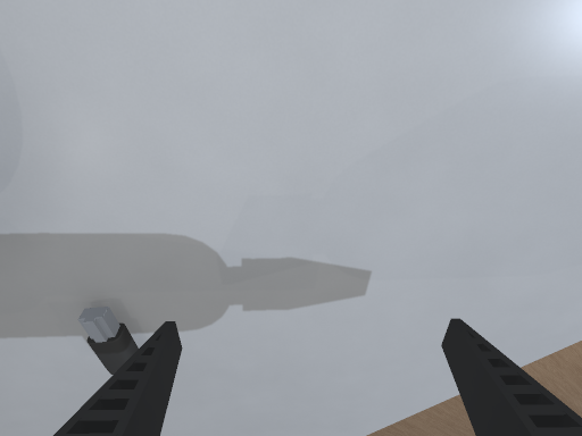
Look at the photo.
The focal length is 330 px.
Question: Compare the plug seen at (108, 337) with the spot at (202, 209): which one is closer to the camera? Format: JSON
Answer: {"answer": "spot at (202, 209)"}

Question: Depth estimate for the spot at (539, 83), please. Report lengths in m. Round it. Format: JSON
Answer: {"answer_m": 0.11}

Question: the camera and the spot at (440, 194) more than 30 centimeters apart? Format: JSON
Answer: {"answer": false}

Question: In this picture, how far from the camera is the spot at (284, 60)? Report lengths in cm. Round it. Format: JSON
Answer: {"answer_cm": 10}

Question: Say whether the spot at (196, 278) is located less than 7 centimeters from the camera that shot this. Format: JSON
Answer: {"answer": false}

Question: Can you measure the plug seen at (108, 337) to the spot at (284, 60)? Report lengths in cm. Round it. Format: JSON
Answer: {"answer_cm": 15}

